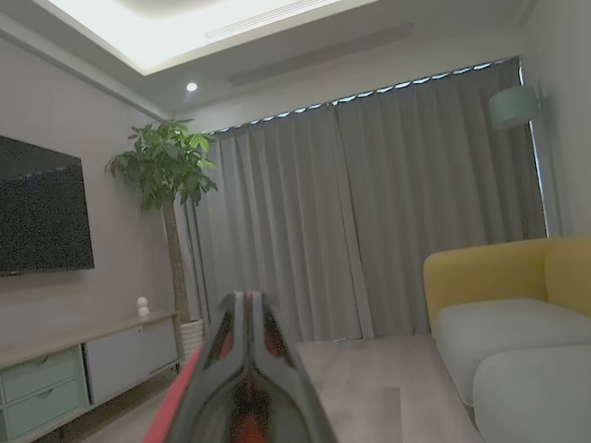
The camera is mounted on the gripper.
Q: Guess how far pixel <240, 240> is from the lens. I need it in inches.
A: Approx. 156.2 in.
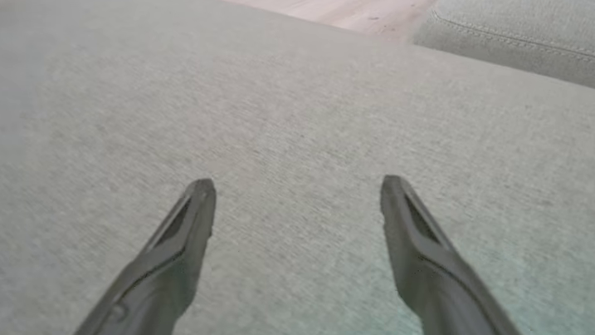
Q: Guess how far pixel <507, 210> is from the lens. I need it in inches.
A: Approx. 6.1 in.
